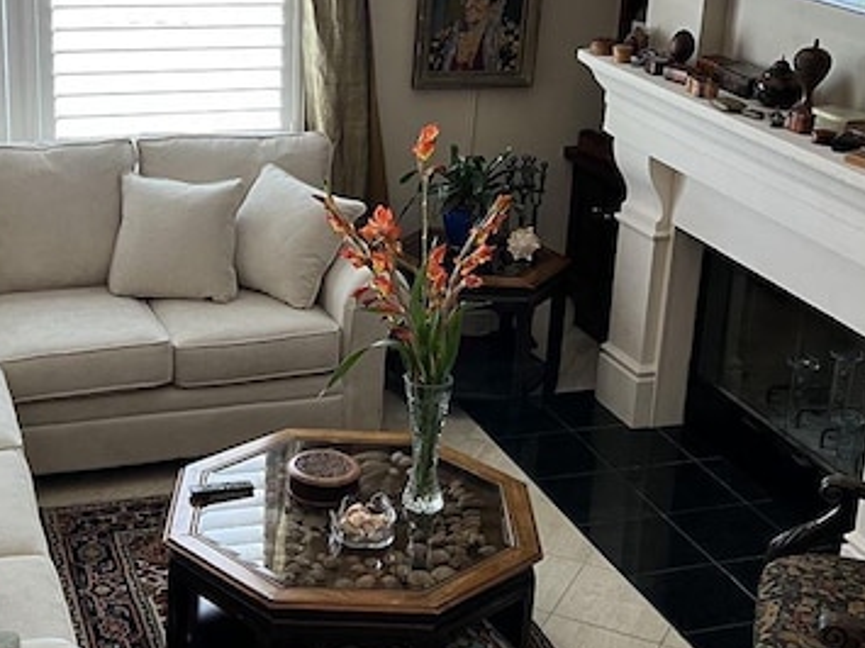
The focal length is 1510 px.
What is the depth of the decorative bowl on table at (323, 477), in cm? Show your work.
Edge pixels: (287, 477), (360, 477)
True span ≈ 19.0 cm
Span in pixels = 360 − 287 = 73 px
Depth = focal length × true span ÷ span in pixels = 1510 × 19.0 ÷ 73 = 393.0 cm
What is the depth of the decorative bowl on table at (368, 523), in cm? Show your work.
Edge pixels: (332, 523), (396, 523)
True span ≈ 15.5 cm
Span in pixels = 396 − 332 = 64 px
Depth = focal length × true span ÷ span in pixels = 1510 × 15.5 ÷ 64 = 365.7 cm
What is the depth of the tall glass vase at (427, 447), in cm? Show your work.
Edge pixels: (428, 382), (423, 517)
True span ≈ 34.1 cm
Span in pixels = √((428 − 423)² + (517 − 382)²) = 135 px
Depth = focal length × true span ÷ span in pixels = 1510 × 34.1 ÷ 135 = 381.4 cm
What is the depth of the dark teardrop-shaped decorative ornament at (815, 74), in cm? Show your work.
Edge pixels: (829, 51), (800, 103)
True span ≈ 17.0 cm
Span in pixels = √((829 − 800)² + (103 − 51)²) = 60 px
Depth = focal length × true span ÷ span in pixels = 1510 × 17.0 ÷ 60 = 427.8 cm
